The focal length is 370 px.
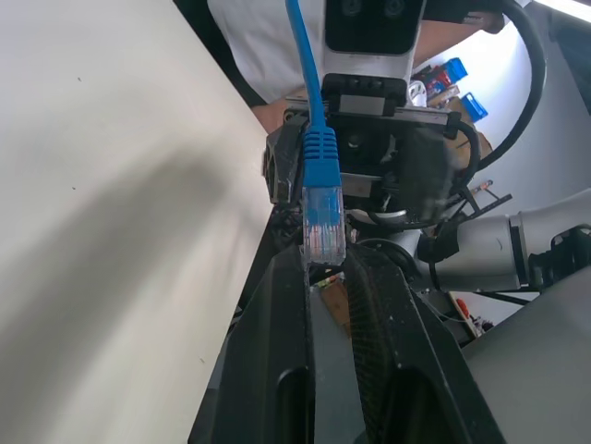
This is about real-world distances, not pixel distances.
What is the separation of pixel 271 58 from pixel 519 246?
0.63 m

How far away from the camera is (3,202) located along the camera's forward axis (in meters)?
0.17

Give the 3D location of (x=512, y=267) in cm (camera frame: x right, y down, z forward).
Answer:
(17.4, 3.6, 29.0)

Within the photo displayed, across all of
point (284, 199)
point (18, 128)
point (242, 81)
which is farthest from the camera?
point (242, 81)

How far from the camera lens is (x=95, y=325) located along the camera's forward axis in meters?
0.17

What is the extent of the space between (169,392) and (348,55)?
0.618 feet

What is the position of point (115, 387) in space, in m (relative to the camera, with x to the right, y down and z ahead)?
(-0.082, 0.074, 0.164)

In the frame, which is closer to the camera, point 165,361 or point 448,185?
point 448,185

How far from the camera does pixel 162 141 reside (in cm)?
31.5

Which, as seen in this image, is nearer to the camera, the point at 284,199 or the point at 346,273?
the point at 346,273

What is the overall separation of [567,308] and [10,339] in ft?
1.00

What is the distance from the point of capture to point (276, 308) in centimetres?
6.6

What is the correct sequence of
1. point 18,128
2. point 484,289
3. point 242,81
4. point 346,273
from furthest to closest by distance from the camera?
point 242,81 → point 484,289 → point 18,128 → point 346,273

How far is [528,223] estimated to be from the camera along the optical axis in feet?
0.95

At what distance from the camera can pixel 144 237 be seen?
23.1cm

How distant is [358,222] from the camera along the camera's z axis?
0.30 m

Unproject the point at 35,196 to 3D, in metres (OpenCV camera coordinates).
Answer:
(-0.131, -0.013, 0.181)

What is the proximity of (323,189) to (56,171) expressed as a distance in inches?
6.79

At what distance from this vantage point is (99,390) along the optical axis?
0.16m

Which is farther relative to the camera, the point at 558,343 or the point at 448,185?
the point at 558,343

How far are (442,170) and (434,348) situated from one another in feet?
0.30

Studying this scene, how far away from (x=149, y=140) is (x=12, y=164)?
127 millimetres

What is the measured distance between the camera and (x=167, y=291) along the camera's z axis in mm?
222
